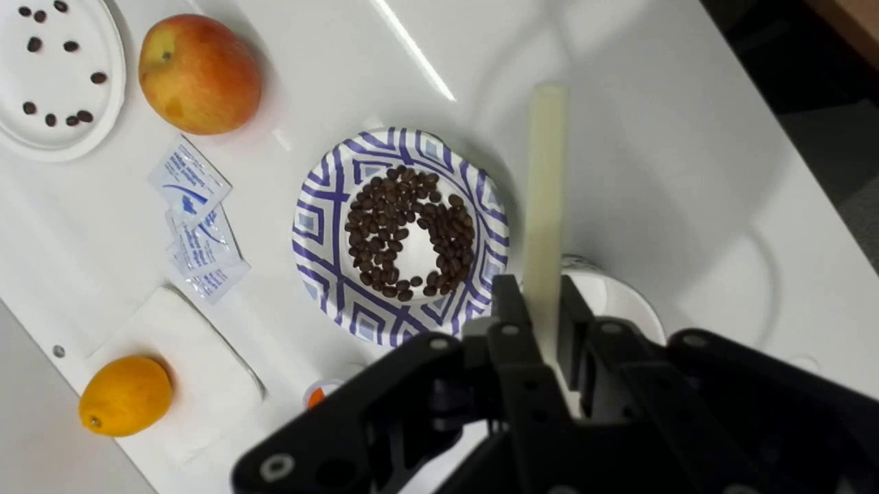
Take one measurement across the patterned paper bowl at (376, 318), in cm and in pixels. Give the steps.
Real span ≈ 15.3 cm
Edge pixels: (295, 255), (504, 214)
Span in the image = √((504 - 295)² + (255 - 214)²) = 213 px
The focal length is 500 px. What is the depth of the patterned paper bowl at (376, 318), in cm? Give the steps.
Depth = focal length × real span / span in the image = 500 × 15.3 / 213 = 35.9 cm
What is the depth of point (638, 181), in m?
0.341
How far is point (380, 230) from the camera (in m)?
0.375
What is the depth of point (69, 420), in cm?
46.4
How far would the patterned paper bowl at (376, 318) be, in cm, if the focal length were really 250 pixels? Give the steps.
Depth = focal length × real span / span in the image = 250 × 15.3 / 213 = 18.0 cm
